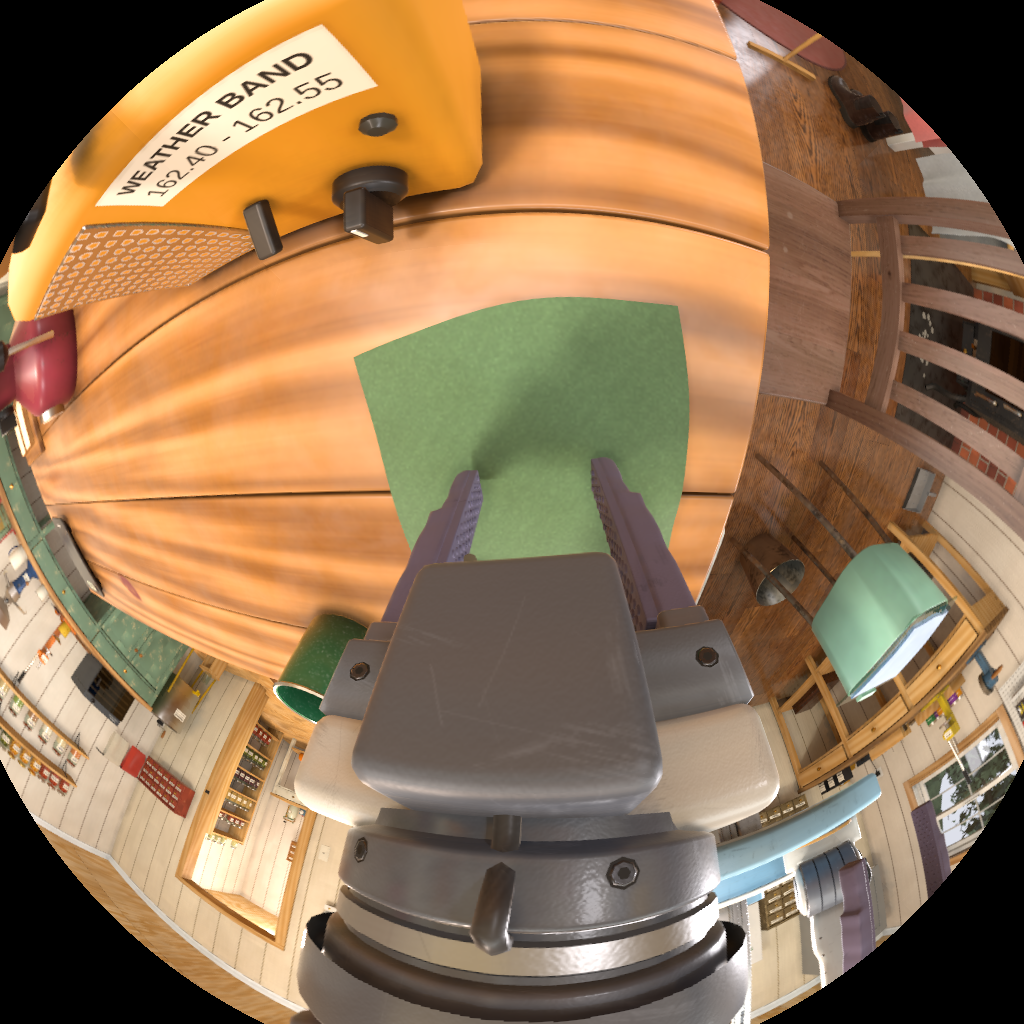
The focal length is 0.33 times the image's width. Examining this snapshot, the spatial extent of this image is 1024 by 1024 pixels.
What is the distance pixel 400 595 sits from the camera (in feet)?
0.307

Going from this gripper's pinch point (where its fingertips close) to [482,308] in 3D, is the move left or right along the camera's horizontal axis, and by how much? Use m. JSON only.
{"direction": "left", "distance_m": 0.025}

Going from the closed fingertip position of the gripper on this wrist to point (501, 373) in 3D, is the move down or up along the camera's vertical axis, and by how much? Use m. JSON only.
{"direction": "up", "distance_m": 0.051}

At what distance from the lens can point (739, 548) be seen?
1.044 m

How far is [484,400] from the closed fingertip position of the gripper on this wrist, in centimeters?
4.7

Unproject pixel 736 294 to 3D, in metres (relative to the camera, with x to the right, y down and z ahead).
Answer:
(0.115, -0.112, 0.124)

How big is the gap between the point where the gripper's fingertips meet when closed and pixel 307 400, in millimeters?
139

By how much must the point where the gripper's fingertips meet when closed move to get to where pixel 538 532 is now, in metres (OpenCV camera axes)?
(0.004, 0.029, 0.038)

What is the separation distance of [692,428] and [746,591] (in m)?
1.501

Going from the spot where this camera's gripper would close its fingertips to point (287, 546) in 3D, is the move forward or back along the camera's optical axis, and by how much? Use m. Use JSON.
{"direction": "forward", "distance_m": 0.060}

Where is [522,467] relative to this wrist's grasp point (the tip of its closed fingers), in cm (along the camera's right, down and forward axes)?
(-0.6, -0.8, 1.7)

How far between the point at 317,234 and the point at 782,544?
1471 millimetres

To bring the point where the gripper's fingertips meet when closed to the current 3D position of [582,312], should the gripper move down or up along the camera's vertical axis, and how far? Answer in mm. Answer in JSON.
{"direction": "up", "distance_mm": 77}

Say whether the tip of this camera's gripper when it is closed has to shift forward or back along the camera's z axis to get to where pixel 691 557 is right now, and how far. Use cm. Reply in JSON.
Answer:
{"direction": "forward", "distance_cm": 4.4}

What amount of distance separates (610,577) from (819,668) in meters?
2.644

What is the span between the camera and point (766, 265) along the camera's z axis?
0.366 ft

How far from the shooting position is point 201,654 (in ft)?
7.023

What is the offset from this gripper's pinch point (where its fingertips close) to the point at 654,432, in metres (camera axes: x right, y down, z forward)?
(0.064, -0.026, 0.001)

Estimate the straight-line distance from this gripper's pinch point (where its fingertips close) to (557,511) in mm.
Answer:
37

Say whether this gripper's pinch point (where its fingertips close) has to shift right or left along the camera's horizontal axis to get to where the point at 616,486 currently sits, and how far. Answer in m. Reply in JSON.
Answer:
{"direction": "right", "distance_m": 0.030}
